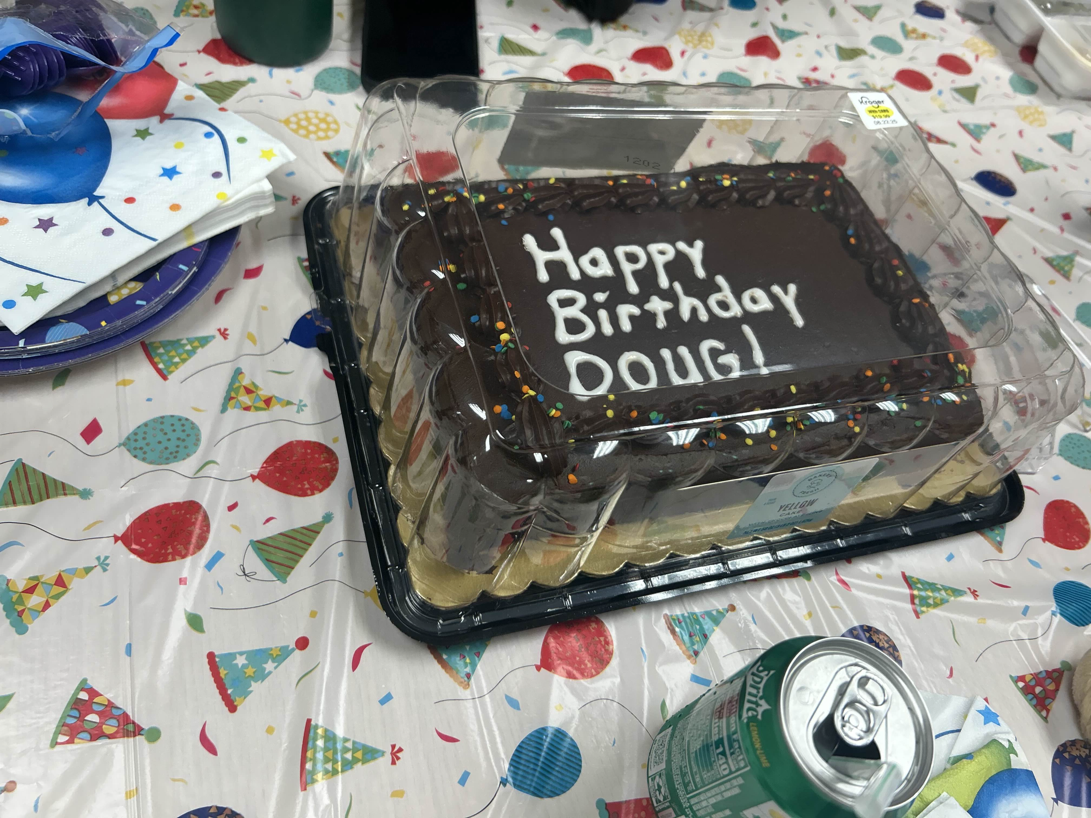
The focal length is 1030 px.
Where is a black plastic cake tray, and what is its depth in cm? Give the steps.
Location: (582, 586)
Edge pixels: (352, 455), (1007, 520)
Apparent size = sqrt((1007 - 352)**2 + (520 - 455)**2) = 658 px
Physical size ~ 32.2 cm
Depth = focal length * physical size / apparent size = 1030 * 32.2 / 658 = 50.4 cm
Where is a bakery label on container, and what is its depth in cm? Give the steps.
Location: (801, 497)
Edge pixels: (729, 534), (877, 461)
Apparent size = sqrt((877 - 729)**2 + (534 - 461)**2) = 165 px
Physical size ~ 7.9 cm
Depth = focal length * physical size / apparent size = 1030 * 7.9 / 165 = 49.3 cm
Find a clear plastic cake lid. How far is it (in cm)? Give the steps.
Location: (683, 253)
Edge pixels: (339, 204), (1048, 319)
Apparent size = sqrt((1048 - 339)**2 + (319 - 204)**2) = 718 px
Physical size ~ 35.9 cm
Depth = focal length * physical size / apparent size = 1030 * 35.9 / 718 = 51.5 cm
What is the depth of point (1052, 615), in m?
0.526
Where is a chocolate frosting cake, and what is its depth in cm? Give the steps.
Location: (651, 342)
Edge pixels: (372, 363), (939, 320)
Apparent size = sqrt((939 - 372)**2 + (363 - 320)**2) = 569 px
Physical size ~ 26.5 cm
Depth = focal length * physical size / apparent size = 1030 * 26.5 / 569 = 48.0 cm
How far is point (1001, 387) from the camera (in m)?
0.504
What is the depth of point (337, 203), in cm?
57.7
